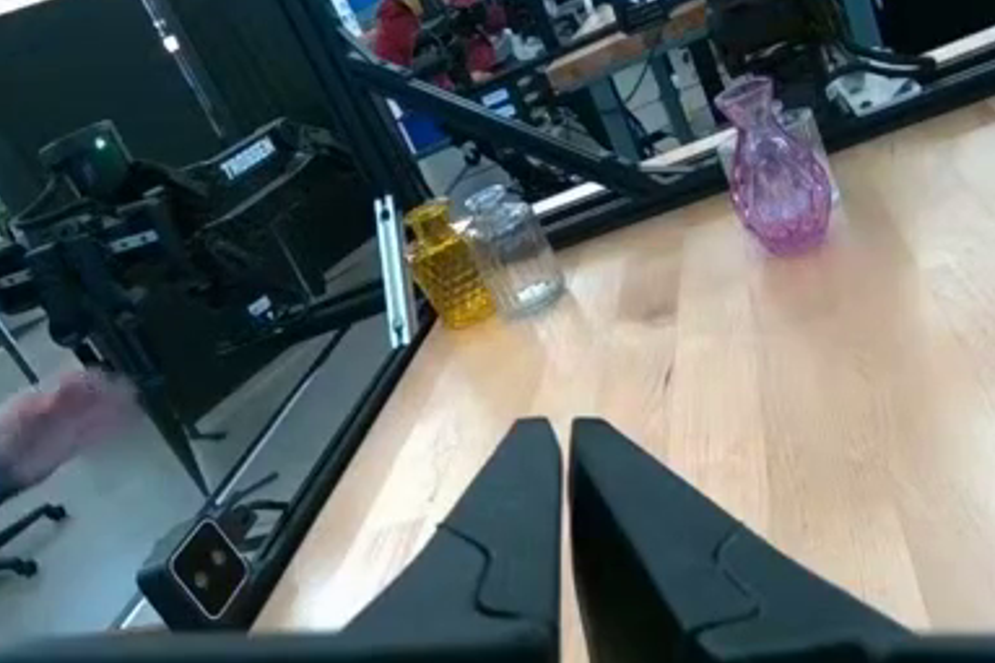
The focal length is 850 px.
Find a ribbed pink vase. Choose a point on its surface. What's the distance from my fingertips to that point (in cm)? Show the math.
Where the fingertips would meet: at (555, 466), depth ≈ 10.9 cm
Ribbed pink vase: at (778, 175), depth ≈ 54.5 cm
Ahead = object depth - fingertip depth = 54.5 - 10.9 = 43.6 cm
Right of the fingertips ≈ 18.6 cm
Down from the fingertips ≈ -11.3 cm
Distance = sqrt(ahead^2 + right^2 + down^2) = sqrt(43.6^2 + 18.6^2 + (-11.3)^2) = 48.7 cm
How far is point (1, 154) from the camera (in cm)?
293.9
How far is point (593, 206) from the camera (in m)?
0.79
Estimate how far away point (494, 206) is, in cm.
67.3
